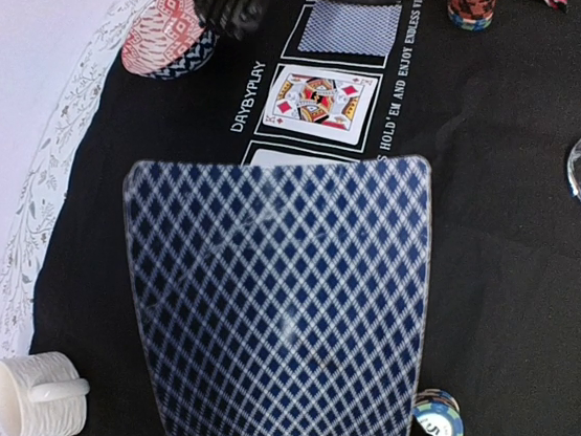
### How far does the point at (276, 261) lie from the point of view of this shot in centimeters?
5.9 cm.

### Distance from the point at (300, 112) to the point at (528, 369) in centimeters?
25.7 cm.

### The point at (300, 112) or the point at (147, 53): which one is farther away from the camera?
The point at (147, 53).

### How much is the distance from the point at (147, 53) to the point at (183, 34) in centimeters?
4.6 cm.

